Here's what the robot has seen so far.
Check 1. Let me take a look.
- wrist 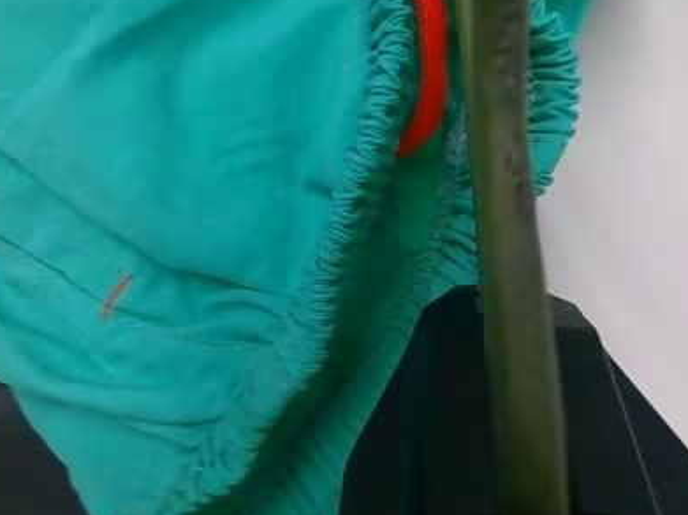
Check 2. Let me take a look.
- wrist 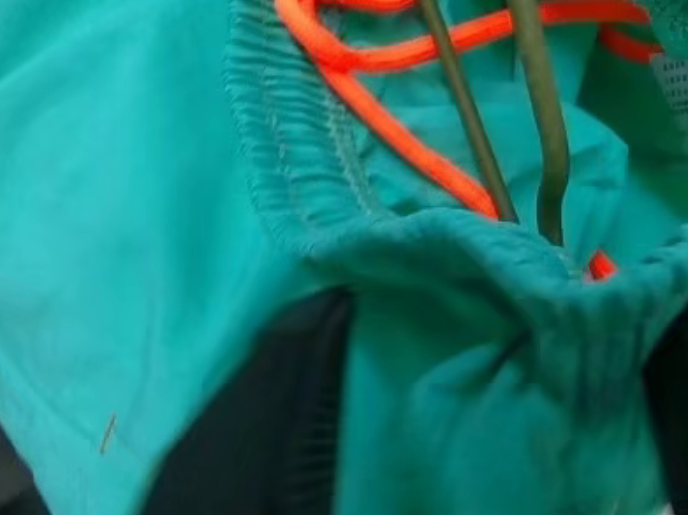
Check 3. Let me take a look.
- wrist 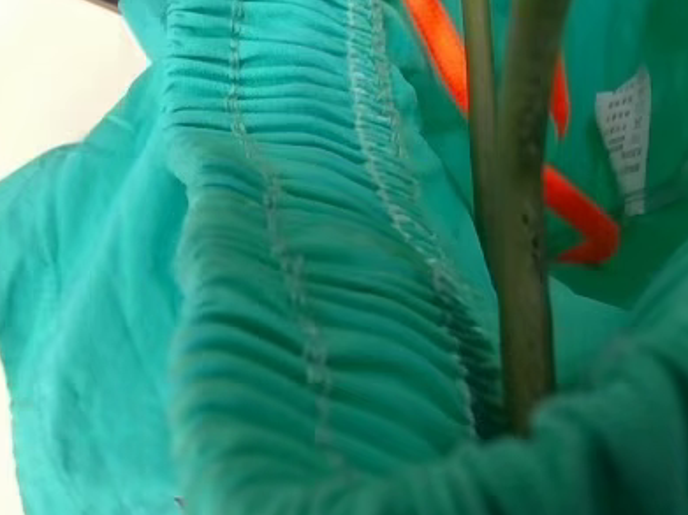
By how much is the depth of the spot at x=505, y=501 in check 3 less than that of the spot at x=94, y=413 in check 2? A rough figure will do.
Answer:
8 centimeters
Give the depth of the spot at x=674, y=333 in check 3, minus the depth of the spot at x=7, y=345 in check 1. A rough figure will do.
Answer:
-5 centimeters
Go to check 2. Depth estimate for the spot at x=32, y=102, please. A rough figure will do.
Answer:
17 centimeters
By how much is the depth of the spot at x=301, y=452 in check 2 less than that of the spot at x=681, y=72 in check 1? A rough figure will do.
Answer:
9 centimeters
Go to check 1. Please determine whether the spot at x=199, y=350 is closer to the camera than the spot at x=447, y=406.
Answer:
no
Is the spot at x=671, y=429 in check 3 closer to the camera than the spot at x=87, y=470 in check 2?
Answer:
yes
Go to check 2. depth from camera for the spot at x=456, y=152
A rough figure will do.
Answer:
12 centimeters
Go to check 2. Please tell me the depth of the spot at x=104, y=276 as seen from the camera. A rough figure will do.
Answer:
15 centimeters
